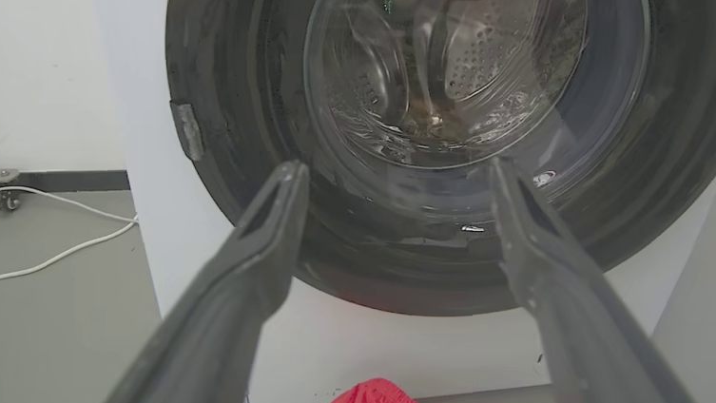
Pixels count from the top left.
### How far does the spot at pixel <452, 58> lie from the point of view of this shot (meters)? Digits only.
0.437

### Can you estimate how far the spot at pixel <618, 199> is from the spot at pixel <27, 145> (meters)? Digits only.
1.197

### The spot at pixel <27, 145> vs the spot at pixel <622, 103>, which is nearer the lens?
spot at pixel <622, 103>

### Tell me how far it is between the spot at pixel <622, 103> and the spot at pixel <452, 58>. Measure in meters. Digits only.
0.167

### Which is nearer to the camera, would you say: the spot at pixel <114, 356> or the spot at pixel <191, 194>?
spot at pixel <191, 194>

